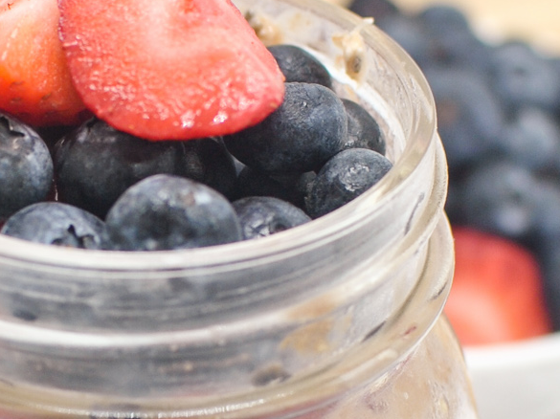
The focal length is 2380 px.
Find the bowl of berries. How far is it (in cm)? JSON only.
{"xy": [557, 214], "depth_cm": 43.5}
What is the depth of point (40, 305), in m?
0.25
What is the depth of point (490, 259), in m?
0.43
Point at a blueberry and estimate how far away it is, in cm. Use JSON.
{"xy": [171, 215], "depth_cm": 25.3}
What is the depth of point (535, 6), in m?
0.59
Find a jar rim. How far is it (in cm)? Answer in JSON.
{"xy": [143, 286], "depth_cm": 25.1}
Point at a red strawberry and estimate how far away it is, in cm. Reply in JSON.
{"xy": [160, 32], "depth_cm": 26.5}
